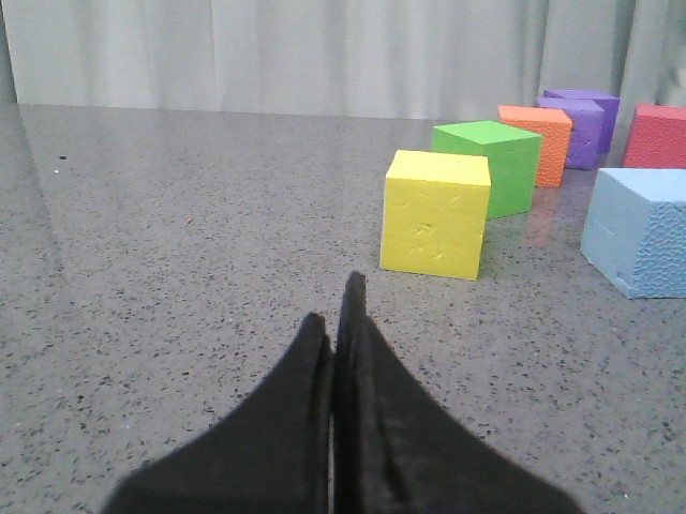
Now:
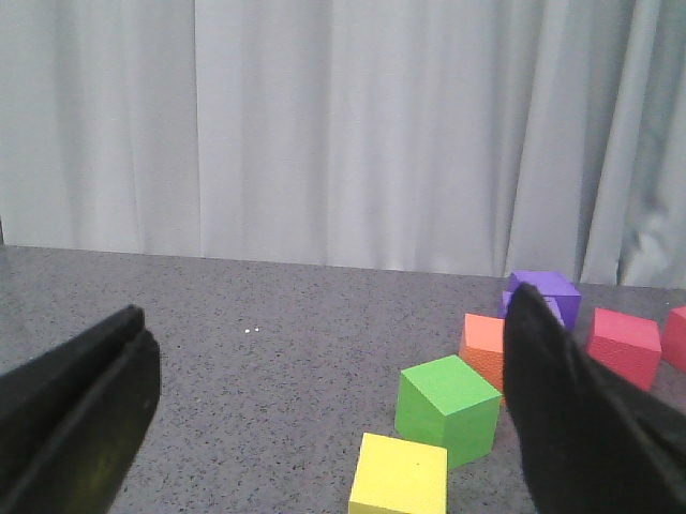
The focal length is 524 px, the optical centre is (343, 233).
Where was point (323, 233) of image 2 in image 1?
[343, 80]
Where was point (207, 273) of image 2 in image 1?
[224, 119]
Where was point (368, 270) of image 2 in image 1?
[390, 119]
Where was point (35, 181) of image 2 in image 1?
[47, 32]
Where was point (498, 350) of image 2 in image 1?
[536, 120]
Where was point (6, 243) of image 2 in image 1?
[20, 102]
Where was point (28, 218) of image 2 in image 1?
[41, 75]
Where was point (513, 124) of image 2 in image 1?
out of view
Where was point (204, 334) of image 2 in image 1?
[224, 149]
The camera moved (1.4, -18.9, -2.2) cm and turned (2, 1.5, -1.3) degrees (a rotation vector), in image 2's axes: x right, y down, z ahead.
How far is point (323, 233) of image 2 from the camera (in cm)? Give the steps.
Match in image 1: (343, 80)
Lens distortion: small
Corrected for the turn = (343, 80) rotated by (-2, -1.5, 1.3) degrees = (333, 100)
Shift in y = 100 - 233 = -133 px
Pixels from centre = 100 - 233 = -133 px
Depth = (focal length * move down - pixels from centre * move ahead) / shift = (524 * (-18.9) - (-133) * (-2.2)) / (-133) = (-9903.6 - 292.6) / (-133) = -10196.2 / (-133) = 76.7 cm
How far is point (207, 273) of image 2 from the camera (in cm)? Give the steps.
Match in image 1: (224, 119)
Lens distortion: small
Corrected for the turn = (224, 119) rotated by (-2, -1.5, 1.3) degrees = (213, 135)
Shift in y = 135 - 273 = -138 px
Pixels from centre = 135 - 233 = -98 px
Depth = (focal length * move down - pixels from centre * move ahead) / shift = (524 * (-18.9) - (-98) * (-2.2)) / (-138) = (-9903.6 - 215.6) / (-138) = -10119.2 / (-138) = 73.3 cm
